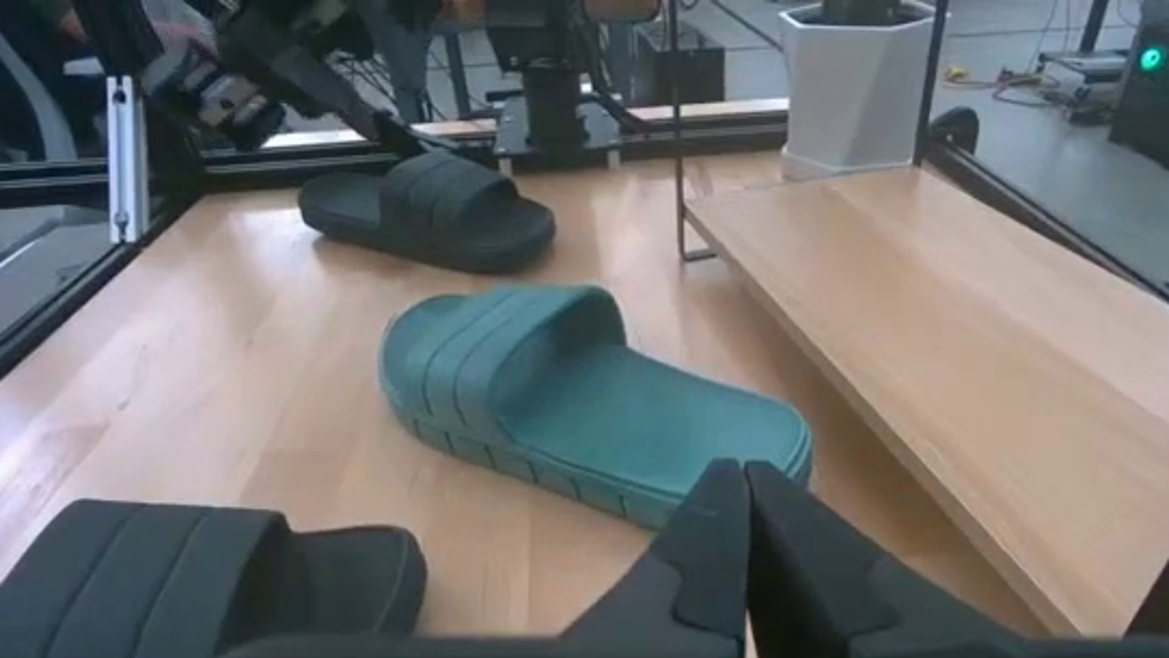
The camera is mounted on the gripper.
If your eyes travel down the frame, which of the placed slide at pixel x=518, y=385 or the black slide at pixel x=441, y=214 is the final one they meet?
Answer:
the placed slide
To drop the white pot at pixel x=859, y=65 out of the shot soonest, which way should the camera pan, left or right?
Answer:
left
